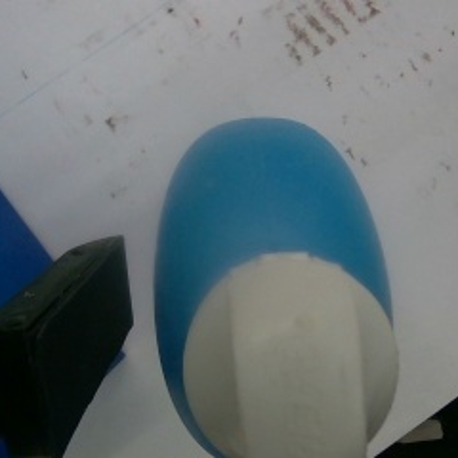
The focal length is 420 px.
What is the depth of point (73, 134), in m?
0.244
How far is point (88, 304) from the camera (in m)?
0.080
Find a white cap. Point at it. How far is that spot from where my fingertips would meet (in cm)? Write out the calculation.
Where the fingertips would meet: at (293, 256), depth ≈ 11.4 cm
White cap: at (292, 352), depth ≈ 5.5 cm
Ahead = object depth − fingertip depth = 5.5 − 11.4 = -5.9 cm
Right of the fingertips ≈ -0.5 cm
Down from the fingertips ≈ 0.9 cm
Straight-line distance = √(ahead² + right² + down²) = √((-5.9)² + (-0.5)² + 0.9²) = 6.0 cm
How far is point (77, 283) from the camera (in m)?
0.077
